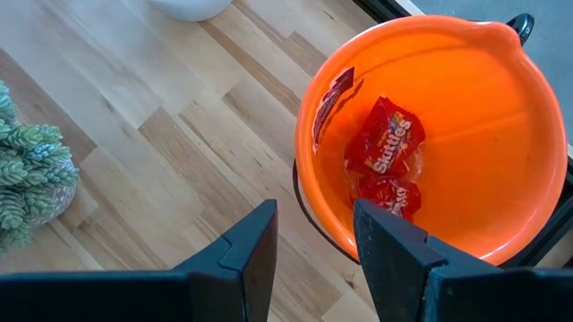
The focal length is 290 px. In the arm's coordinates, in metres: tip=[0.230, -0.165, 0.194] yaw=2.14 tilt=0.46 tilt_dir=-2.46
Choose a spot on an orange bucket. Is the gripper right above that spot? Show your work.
Orange bucket: at (501, 115)
Going straight down, the gripper lands at: (316, 202)
Gap right in the image ≈ 0.135 m
Gap up in the image ≈ 0.061 m
Image right, in the arm's axes = (cos(yaw), sin(yaw)) = (cos(2.14), sin(2.14)) = (-0.539, 0.842)
Image up, in the arm's axes = (-sin(yaw), cos(yaw)) = (-0.842, -0.539)
Move = gap right × image right + gap up × image up = 0.135 × (-0.539, 0.842) + 0.061 × (-0.842, -0.539) = (-0.124, 0.081) m
Target = tip + move = (0.230, -0.165) + (-0.124, 0.081) = (0.106, -0.084) m
Distance to move = √((-0.124)² + 0.081²) = 0.148 m
Lined up (within 0.02 m)? 0.148 ≥ 0.02, so no
